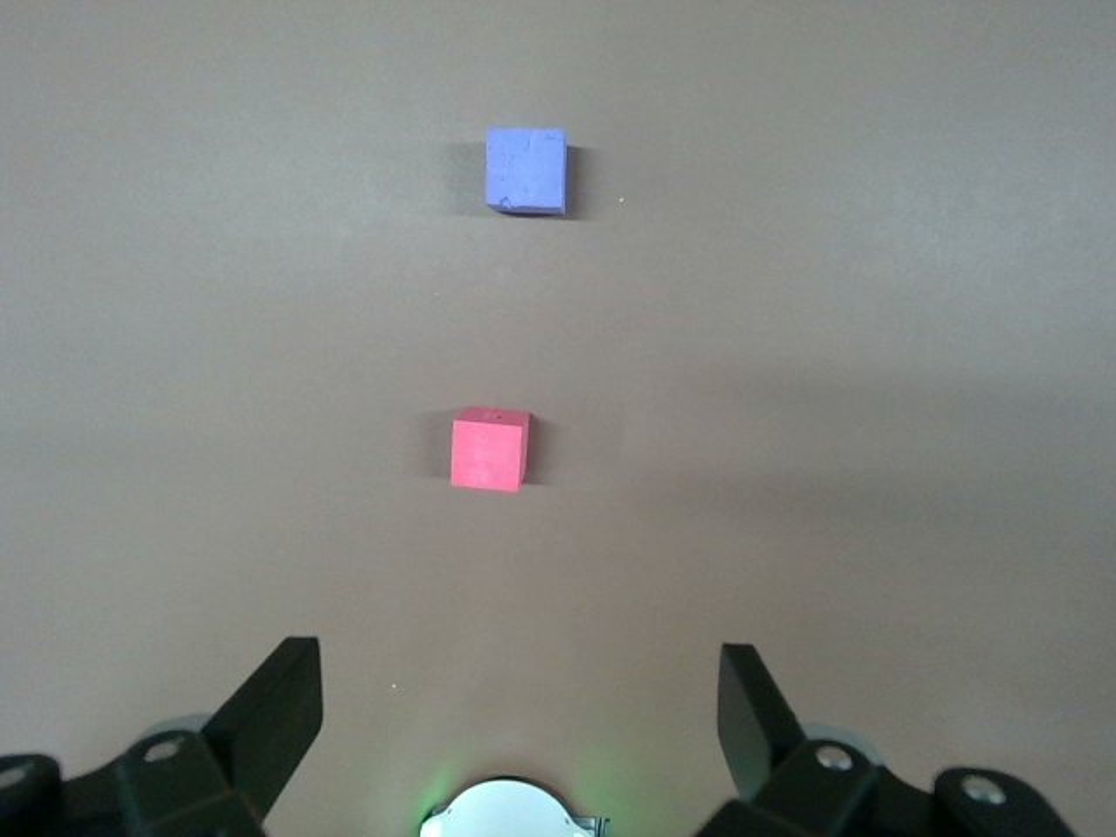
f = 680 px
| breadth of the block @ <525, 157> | 62 millimetres |
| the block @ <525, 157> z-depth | 527 millimetres |
